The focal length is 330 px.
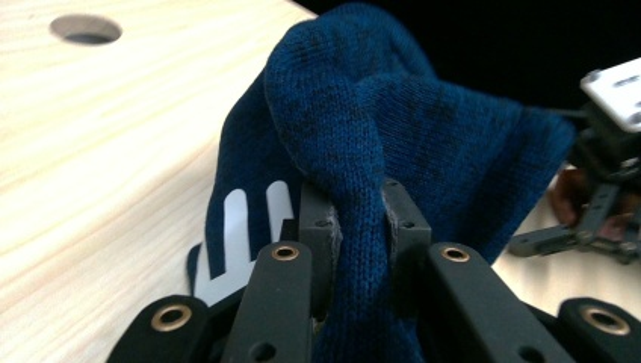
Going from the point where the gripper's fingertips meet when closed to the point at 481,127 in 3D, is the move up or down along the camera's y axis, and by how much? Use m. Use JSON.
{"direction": "up", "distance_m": 0.029}

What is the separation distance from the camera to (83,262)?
0.162 metres

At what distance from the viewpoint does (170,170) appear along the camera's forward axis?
21.2 cm

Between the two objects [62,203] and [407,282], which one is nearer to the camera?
[407,282]

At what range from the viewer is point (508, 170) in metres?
0.127

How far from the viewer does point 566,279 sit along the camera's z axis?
26.3 cm

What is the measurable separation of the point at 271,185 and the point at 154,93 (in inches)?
6.56

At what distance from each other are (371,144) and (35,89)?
0.247 metres

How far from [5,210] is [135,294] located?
0.081 m

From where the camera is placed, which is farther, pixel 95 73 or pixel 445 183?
pixel 95 73

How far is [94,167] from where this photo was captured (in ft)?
0.646

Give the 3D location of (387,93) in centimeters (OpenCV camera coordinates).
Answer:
(2.5, -3.4, 12.4)

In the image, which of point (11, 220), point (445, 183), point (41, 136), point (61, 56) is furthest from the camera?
point (61, 56)

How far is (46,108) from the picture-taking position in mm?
214

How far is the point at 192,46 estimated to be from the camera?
308 millimetres

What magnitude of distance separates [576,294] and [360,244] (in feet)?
0.877

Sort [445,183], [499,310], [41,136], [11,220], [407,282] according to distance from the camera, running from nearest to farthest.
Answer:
[499,310] → [407,282] → [445,183] → [11,220] → [41,136]

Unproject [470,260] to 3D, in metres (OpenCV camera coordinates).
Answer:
(0.032, 0.017, 0.071)

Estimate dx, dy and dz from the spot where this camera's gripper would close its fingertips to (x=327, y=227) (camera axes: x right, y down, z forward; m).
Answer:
(-0.008, 0.004, -0.033)

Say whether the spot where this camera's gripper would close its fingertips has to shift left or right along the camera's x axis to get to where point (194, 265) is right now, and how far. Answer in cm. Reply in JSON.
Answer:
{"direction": "left", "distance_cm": 7.7}

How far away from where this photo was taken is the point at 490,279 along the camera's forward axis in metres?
0.064

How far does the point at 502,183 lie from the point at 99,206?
0.669 feet

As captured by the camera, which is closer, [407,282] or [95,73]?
[407,282]

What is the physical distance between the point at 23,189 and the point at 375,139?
193mm

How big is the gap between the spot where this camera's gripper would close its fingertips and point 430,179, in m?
0.041

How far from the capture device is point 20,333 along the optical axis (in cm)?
13.8

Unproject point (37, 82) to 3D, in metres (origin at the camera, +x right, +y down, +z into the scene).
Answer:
(-0.196, -0.069, 0.225)
